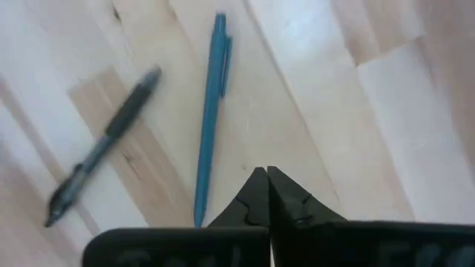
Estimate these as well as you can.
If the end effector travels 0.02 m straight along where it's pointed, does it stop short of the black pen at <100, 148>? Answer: Yes
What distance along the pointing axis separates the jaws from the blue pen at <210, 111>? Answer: Roughly 56 mm ahead of the tips.
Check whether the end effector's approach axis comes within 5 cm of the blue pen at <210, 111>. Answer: Yes
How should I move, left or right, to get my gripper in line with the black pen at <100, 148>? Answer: Easy: left.
